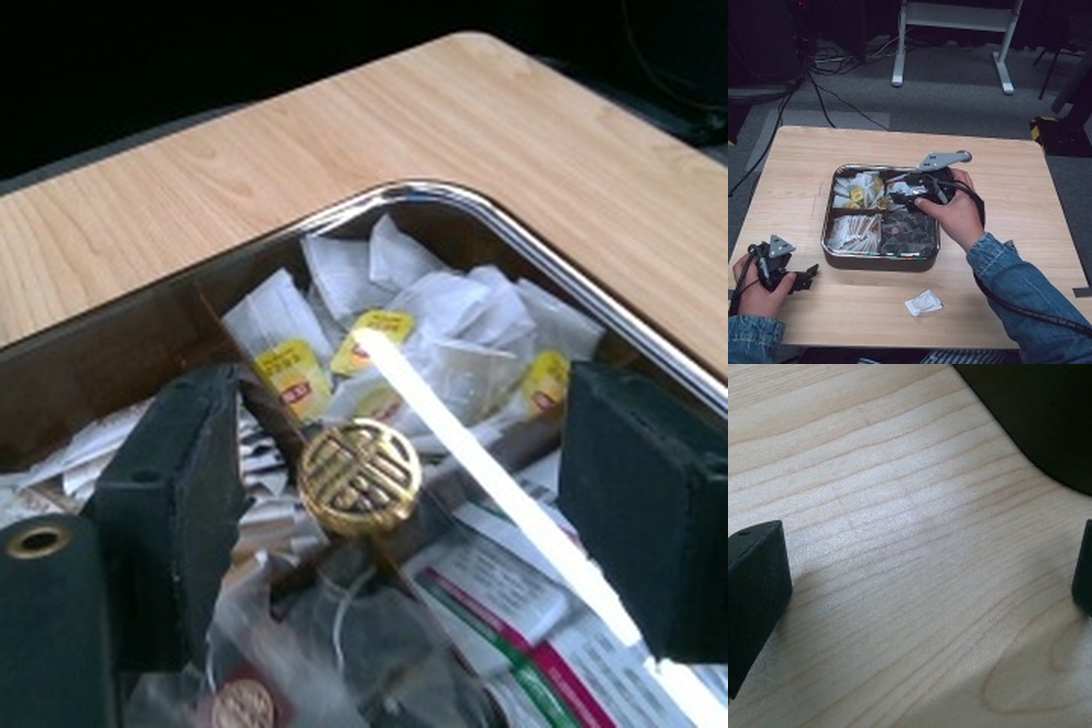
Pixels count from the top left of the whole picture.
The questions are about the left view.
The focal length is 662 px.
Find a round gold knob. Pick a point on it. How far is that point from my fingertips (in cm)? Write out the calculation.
Where the fingertips would meet: at (399, 402), depth: about 11.2 cm
Round gold knob: at (359, 474), depth: about 17.8 cm
Ahead = object depth - fingertip depth = 17.8 - 11.2 = 6.6 cm
Right of the fingertips: about -0.6 cm
Down from the fingertips: about 2.3 cm
Distance = sqrt(ahead^2 + right^2 + down^2) = sqrt(6.6^2 + (-0.6)^2 + 2.3^2) = 7.0 cm
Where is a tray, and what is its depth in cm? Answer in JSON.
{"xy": [435, 198], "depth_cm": 29.2}
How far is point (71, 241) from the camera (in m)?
0.373
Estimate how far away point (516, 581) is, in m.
0.197
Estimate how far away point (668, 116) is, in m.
1.507
